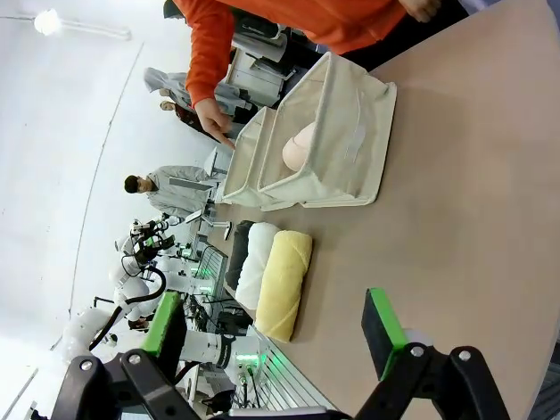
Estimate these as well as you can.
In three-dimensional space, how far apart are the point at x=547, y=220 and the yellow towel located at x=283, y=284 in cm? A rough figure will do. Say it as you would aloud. Forty-seven centimetres
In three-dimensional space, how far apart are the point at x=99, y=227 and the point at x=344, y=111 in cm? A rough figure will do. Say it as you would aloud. Four hundred sixty-three centimetres
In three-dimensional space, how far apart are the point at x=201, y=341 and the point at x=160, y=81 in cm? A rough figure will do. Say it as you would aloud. Two hundred twenty-one centimetres
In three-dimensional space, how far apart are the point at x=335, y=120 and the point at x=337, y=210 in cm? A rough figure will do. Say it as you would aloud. Nineteen centimetres
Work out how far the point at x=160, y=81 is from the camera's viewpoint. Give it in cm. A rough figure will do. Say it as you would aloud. Two hundred forty-five centimetres
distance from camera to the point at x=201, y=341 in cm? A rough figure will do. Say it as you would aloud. One hundred three centimetres
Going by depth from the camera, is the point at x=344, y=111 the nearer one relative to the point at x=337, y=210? Yes
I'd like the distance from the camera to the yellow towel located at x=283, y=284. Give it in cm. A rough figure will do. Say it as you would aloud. Sixty-one centimetres
